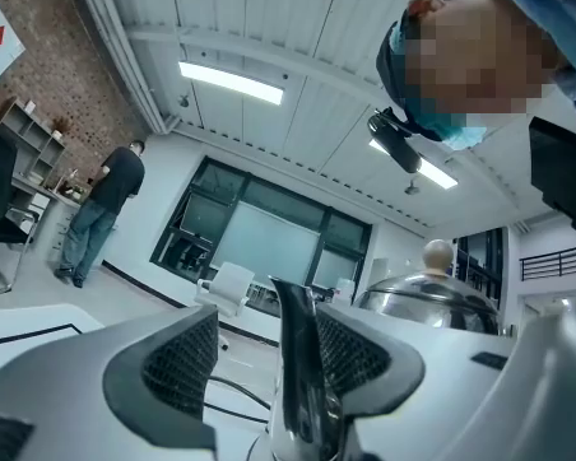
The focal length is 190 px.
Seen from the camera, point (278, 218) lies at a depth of 3.486 m.
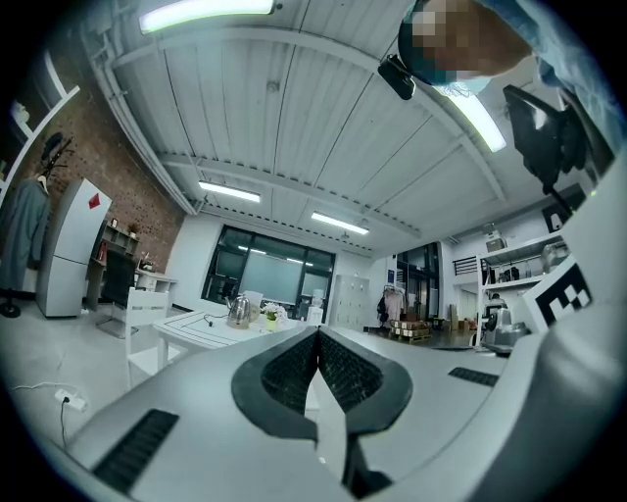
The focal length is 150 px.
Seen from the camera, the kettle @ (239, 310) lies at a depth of 0.877 m.
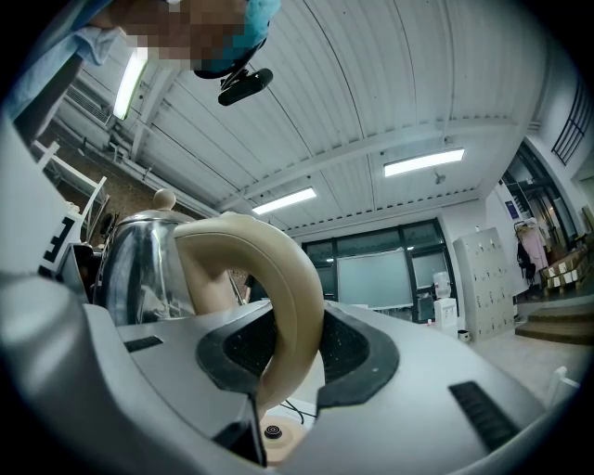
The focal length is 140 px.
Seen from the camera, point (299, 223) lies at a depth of 3.699 m.
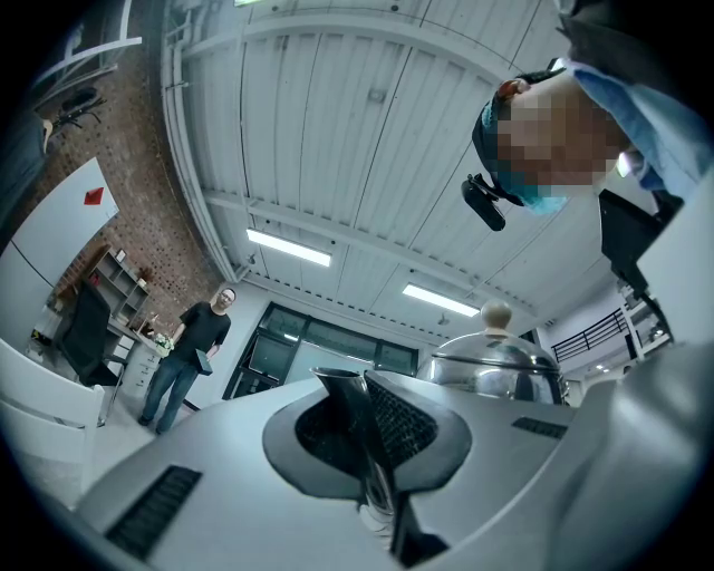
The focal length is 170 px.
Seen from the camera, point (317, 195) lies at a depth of 1.760 m.
